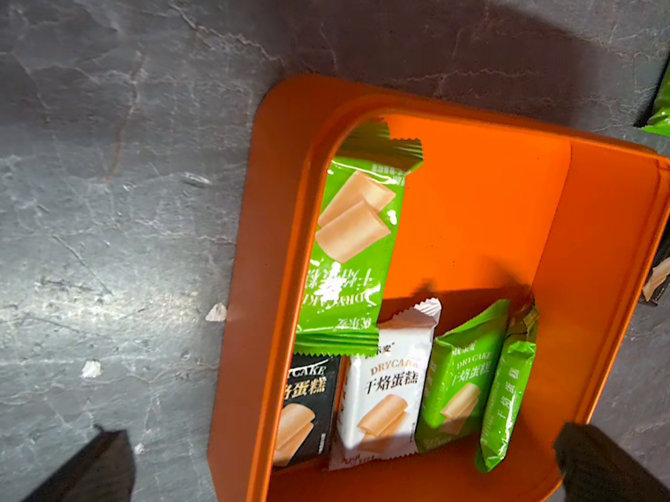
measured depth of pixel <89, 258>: 16.2 centimetres.
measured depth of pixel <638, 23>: 23.4 centimetres.
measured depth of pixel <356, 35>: 16.9 centimetres.
